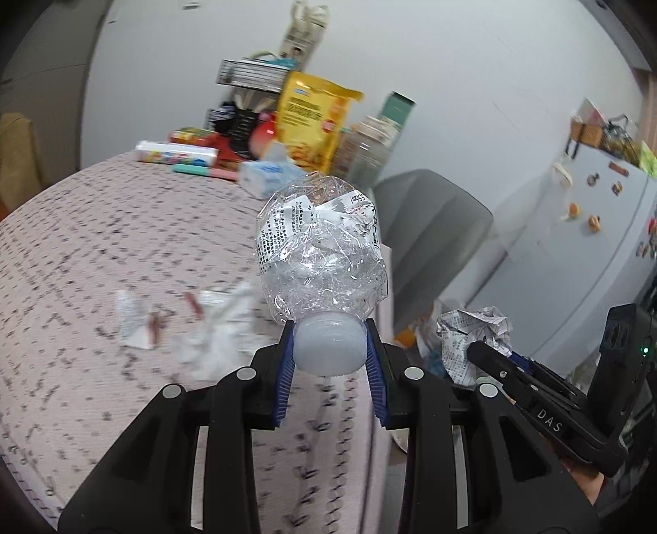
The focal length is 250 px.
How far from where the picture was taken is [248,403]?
0.215ft

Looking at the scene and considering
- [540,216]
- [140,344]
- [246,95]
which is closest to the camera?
[140,344]

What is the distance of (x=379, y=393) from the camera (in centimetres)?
7.5

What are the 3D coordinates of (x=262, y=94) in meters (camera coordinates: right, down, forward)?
(-0.218, -0.559, 0.682)

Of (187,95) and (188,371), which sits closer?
(188,371)

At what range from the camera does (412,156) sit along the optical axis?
2.826ft

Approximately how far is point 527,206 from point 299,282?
3.847 ft

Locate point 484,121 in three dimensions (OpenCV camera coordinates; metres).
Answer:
(0.603, -0.548, 0.724)

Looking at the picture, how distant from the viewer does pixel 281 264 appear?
11.8cm

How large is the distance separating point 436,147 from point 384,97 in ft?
0.883

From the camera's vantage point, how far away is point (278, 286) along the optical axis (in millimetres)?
118

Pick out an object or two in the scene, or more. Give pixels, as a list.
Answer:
- crushed clear plastic bottle (320, 255)

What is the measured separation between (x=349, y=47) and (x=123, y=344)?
1.025 m

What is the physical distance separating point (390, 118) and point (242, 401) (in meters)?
0.887

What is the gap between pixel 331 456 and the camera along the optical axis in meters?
0.172

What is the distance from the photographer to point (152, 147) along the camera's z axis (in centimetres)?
42.2

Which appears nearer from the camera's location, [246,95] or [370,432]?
[370,432]

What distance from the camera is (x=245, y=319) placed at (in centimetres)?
20.5
